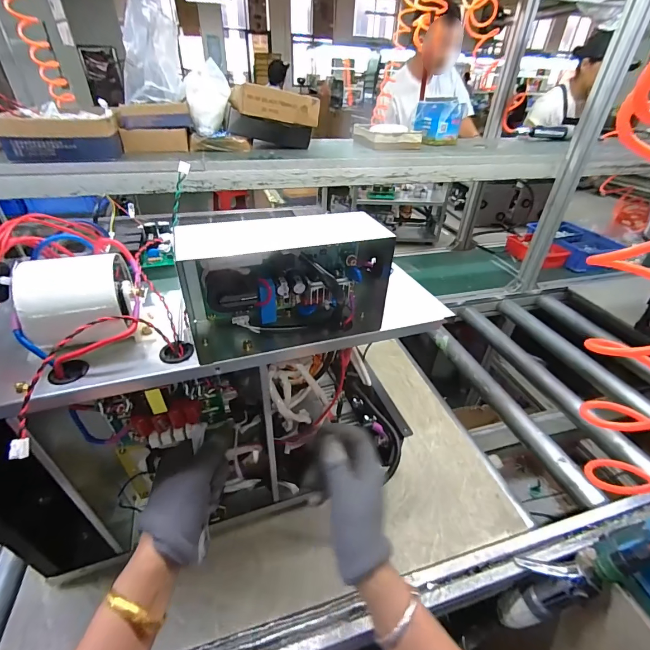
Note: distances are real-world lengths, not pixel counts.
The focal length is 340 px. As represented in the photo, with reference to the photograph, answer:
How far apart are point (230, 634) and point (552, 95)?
8.133 ft

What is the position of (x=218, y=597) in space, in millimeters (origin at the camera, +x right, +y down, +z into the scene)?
(-139, 353, 441)

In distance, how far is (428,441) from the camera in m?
0.632

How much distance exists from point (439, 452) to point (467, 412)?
0.598 m

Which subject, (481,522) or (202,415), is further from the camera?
(481,522)

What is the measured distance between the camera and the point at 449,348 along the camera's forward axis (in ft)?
2.927

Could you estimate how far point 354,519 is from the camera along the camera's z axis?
33.9 cm

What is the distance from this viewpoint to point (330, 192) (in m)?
1.552

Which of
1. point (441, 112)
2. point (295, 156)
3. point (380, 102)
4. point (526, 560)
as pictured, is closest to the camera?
point (526, 560)

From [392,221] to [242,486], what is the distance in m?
1.185

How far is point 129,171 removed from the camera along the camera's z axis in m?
0.665

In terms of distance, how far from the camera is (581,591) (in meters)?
0.441

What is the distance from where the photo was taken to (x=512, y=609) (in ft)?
1.605

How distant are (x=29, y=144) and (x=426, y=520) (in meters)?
0.916

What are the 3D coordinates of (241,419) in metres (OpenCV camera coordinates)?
(-0.101, 0.113, 0.409)

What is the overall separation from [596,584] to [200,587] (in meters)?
0.514

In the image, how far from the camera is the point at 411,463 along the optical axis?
0.595 metres

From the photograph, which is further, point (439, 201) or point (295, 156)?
point (439, 201)

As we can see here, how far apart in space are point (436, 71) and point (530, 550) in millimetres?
2054

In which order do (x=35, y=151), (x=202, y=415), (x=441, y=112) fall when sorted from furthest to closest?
(x=441, y=112) → (x=35, y=151) → (x=202, y=415)

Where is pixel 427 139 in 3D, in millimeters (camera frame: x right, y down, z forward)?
(288, -522, 955)

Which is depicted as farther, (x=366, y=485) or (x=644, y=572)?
(x=644, y=572)

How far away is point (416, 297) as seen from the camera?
418 millimetres
